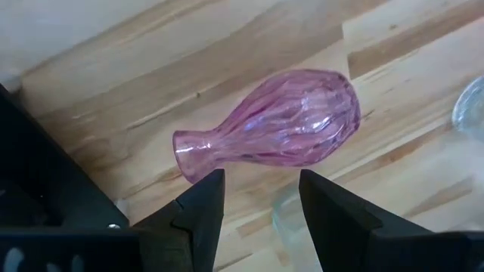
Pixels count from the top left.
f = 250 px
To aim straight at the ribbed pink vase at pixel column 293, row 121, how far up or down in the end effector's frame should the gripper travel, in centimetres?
Nudge it 1.8 cm up.
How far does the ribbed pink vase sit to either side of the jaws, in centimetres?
1.7 cm to the right, roughly.
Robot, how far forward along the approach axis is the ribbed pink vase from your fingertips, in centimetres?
Around 3.3 cm forward.
